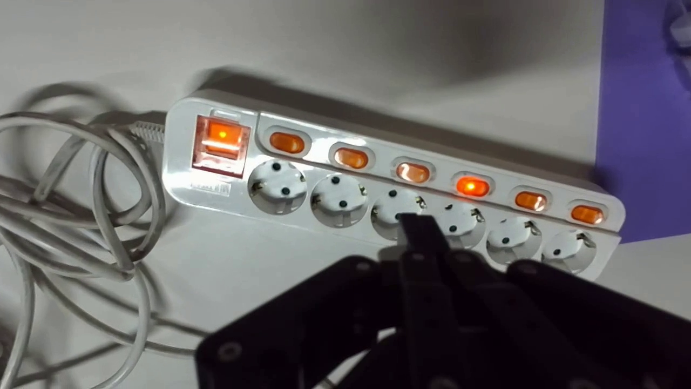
In terms of distance to the camera, between the spot at (620, 325) and the spot at (230, 89) the larger belongs to the spot at (230, 89).
The picture puts the sockets at (340, 200) at a depth of 0.28 m.
Measured in 3D, the distance from the sockets at (340, 200) to the spot at (97, 133) is 0.17 m.
Relative to the camera, the spot at (0, 96) sits at a depth of 0.27 m.
The spot at (97, 133) lies at roughly 0.26 m from the camera.
From where the picture was taken, the spot at (40, 24) is about 0.26 m away.
Relative to the camera, the spot at (0, 32) sits at a depth of 0.26 m.
The depth of the spot at (290, 180) is 0.28 m.
